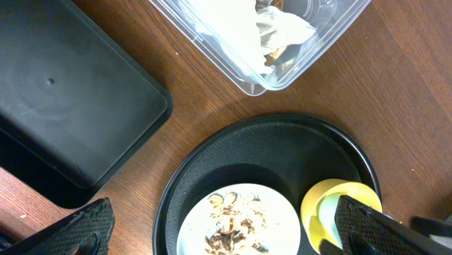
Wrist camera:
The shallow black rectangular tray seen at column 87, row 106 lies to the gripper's left.
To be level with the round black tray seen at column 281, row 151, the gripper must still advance twenty-three centimetres.
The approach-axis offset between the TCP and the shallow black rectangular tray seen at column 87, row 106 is twenty centimetres.
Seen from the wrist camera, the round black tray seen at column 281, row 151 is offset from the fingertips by eight centimetres right.
